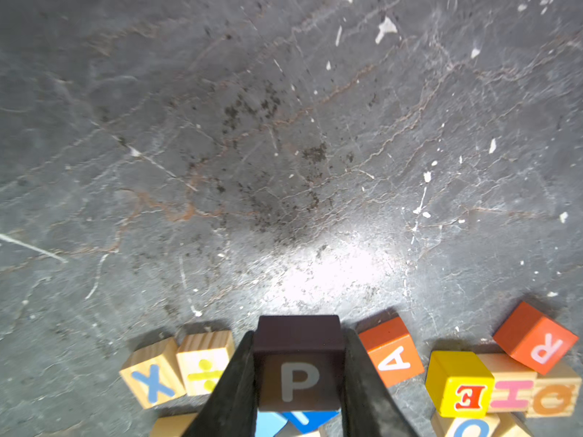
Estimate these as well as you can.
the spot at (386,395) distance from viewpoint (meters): 0.06
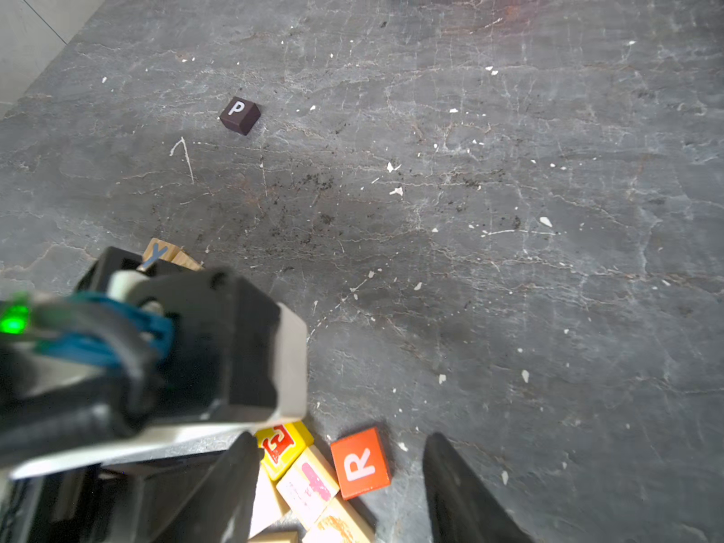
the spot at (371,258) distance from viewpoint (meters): 0.24
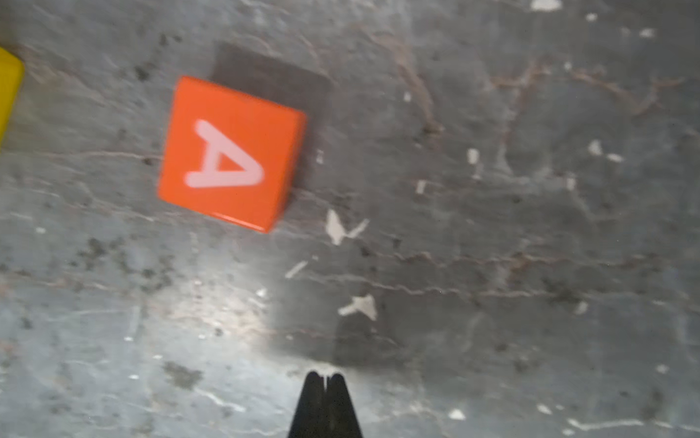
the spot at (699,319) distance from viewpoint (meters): 0.10
